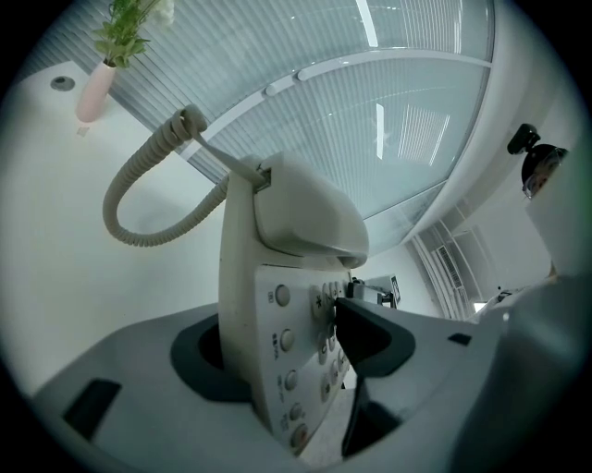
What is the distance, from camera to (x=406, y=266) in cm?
286.0

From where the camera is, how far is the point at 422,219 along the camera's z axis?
1.757 meters

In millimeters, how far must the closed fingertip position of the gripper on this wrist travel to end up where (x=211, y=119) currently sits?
509

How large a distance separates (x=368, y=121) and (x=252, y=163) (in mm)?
635

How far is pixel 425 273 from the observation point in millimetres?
2687

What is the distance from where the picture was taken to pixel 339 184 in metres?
0.713

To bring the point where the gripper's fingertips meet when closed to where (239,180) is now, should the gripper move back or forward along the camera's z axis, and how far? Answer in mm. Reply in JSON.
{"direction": "back", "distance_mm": 53}

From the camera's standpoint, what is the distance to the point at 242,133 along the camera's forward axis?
1.248 feet

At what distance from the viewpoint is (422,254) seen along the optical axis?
2597 mm

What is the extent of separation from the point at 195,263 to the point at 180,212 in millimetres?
132

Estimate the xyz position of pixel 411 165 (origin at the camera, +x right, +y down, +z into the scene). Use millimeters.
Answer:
(734, -450, 697)

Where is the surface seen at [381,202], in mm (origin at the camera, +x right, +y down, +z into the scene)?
(663, -257, 987)

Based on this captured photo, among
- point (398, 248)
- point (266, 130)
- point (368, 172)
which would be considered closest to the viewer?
point (266, 130)

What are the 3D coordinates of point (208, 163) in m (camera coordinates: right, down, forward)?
(-0.323, -0.264, 0.425)

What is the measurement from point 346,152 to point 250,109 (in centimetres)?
42.4

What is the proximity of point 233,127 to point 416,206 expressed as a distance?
1.791 metres

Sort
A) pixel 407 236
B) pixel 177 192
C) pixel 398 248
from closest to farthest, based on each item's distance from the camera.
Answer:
1. pixel 177 192
2. pixel 407 236
3. pixel 398 248

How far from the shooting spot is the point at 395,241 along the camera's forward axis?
2524 millimetres

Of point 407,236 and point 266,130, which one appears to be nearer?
point 266,130

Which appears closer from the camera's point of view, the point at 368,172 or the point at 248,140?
the point at 248,140

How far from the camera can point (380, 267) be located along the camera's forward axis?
299.4cm

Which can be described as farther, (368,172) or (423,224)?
(423,224)

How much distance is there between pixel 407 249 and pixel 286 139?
12.559 feet

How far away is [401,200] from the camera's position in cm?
105.2

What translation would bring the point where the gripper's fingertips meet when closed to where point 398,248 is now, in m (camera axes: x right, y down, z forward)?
(2.492, 0.263, 2.904)

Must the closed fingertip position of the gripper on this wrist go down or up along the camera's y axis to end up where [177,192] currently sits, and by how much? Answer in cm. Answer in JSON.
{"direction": "up", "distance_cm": 16.2}

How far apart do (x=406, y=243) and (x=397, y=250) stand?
34.4 cm
